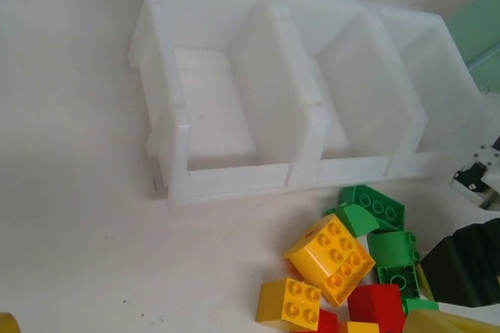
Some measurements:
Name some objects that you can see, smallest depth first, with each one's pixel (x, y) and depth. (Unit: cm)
1. yellow toy brick: [289, 305]; 27.4 cm
2. yellow toy brick: [317, 254]; 30.2 cm
3. yellow toy brick: [336, 289]; 33.3 cm
4. green toy brick: [354, 217]; 34.0 cm
5. green toy brick: [389, 249]; 36.0 cm
6. green toy brick: [389, 213]; 37.6 cm
7. white plastic bin: [451, 103]; 43.8 cm

